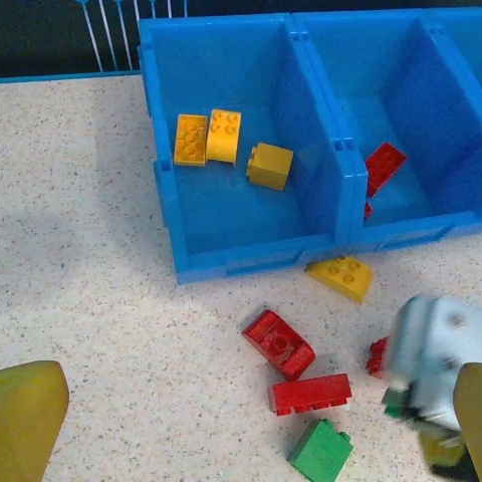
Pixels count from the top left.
width of the yellow wedge: 3.6 cm.
point-to-point distance the yellow wedge at (340,276)–the blue tray at (234,263): 11.0 cm.
the yellow wedge measured length: 5.3 cm.
estimated depth of the blue tray: 33.3 cm.
